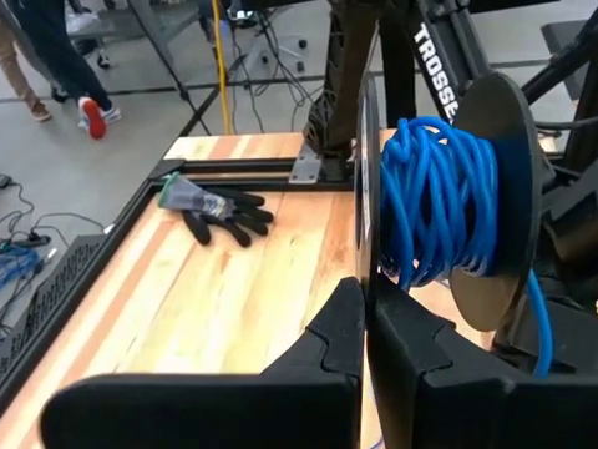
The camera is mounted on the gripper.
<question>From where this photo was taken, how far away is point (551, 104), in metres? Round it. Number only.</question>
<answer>2.03</answer>
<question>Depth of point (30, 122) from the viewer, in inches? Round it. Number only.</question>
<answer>120</answer>
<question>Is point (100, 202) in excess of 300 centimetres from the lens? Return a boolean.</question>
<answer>False</answer>
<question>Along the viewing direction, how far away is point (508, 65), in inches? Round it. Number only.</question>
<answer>89</answer>
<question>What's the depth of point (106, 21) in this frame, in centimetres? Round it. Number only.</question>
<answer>299</answer>
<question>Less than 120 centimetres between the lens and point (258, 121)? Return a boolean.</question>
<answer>False</answer>
